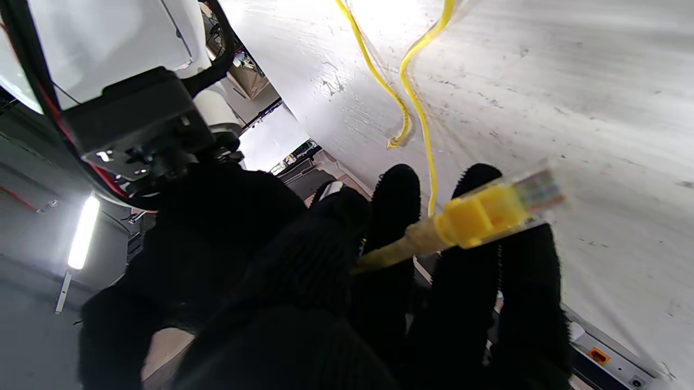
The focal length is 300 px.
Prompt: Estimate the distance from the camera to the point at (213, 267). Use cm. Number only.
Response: 14.3

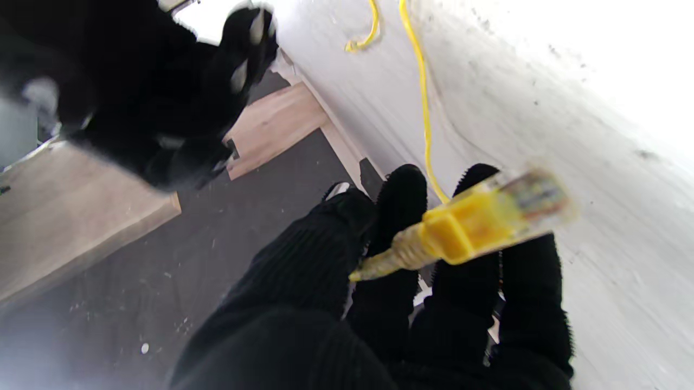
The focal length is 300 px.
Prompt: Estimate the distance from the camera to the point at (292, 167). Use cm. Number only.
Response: 80.6

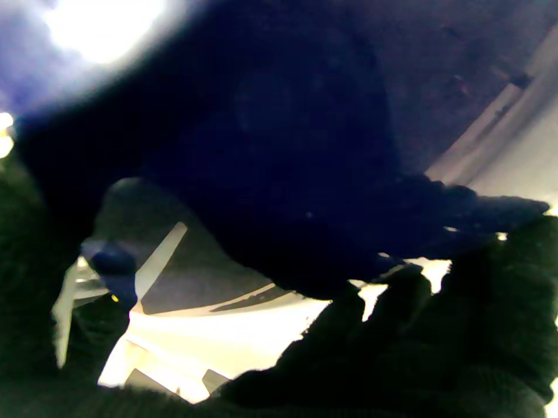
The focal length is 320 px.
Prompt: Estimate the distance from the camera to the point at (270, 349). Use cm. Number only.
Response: 35.1

